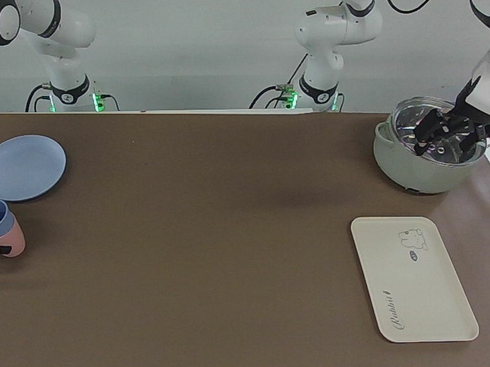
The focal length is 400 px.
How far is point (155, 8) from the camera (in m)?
1.614
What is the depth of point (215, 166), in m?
1.131
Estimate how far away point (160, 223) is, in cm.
101.6
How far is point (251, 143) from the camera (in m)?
1.180
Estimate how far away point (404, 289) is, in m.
0.921
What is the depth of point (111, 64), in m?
1.828
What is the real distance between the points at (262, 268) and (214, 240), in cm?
13.5
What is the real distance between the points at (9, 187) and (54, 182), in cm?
11.7
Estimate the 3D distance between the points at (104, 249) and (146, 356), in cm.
27.5
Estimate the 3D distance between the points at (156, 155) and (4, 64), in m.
1.088
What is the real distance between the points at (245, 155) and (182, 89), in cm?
91.4
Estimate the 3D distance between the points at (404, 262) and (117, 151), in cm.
80.3
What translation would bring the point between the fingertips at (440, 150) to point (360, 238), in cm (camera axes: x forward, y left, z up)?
24.0, 5.0, -19.4
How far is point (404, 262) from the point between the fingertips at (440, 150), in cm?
32.6
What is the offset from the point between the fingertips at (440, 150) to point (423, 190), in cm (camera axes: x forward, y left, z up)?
29.7, -13.5, -7.4
